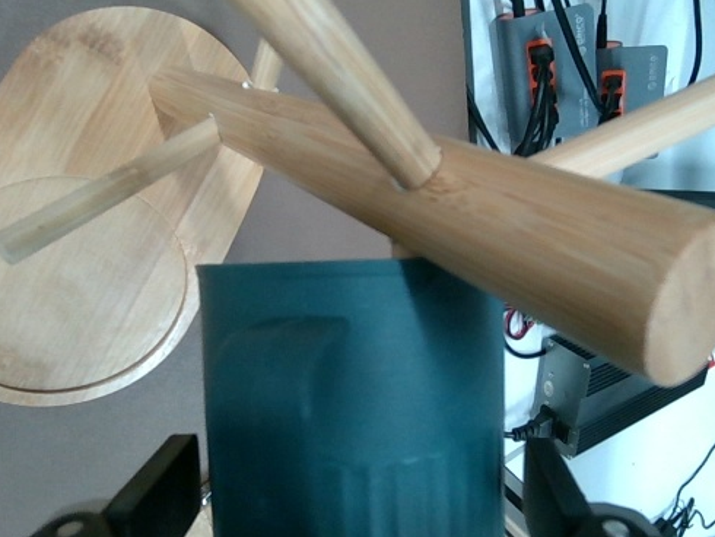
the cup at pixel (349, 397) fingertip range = 6.4 cm
